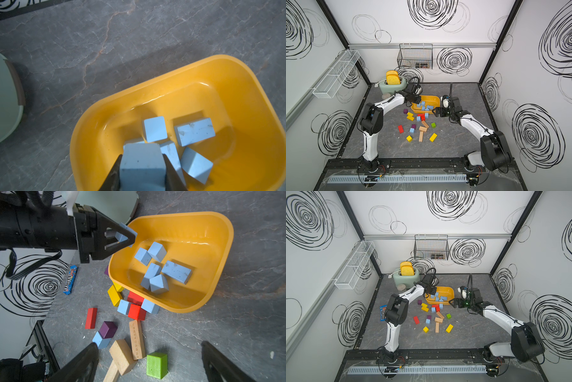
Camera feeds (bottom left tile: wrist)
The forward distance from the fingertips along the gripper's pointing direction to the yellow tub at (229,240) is ten centimetres.
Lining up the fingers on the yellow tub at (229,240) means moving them eleven centimetres right and seven centimetres up.
